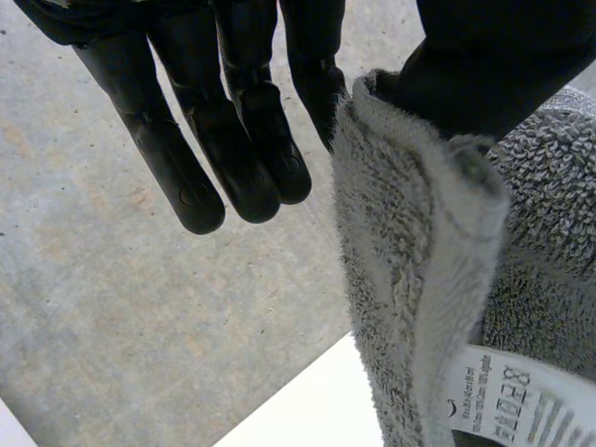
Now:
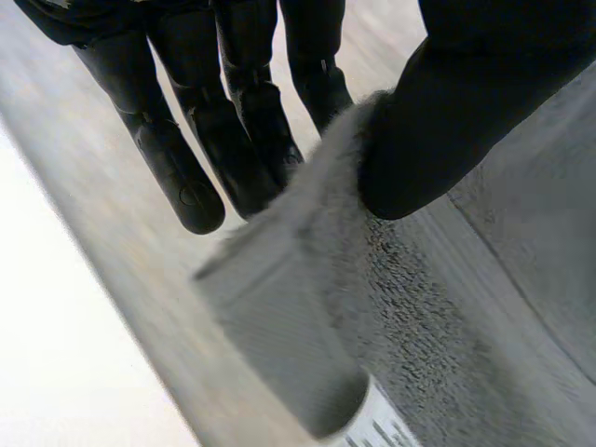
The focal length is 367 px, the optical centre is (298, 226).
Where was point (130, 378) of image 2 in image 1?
out of view
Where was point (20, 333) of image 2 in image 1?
out of view
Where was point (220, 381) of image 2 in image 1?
[36, 346]
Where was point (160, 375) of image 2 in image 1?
out of view
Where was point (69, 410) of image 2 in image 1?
out of view
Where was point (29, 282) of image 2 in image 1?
out of view
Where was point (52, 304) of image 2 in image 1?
out of view
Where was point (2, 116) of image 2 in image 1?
out of view
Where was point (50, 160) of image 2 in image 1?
out of view
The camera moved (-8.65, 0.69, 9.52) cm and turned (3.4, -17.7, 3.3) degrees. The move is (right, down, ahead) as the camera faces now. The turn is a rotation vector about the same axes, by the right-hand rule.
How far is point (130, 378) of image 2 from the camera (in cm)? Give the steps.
Same point in image 1: out of view, so can't triangulate
Depth by eye: about 51.8 cm
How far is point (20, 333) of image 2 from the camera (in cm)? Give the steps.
Same point in image 1: out of view, so can't triangulate
Depth by eye: about 50.1 cm
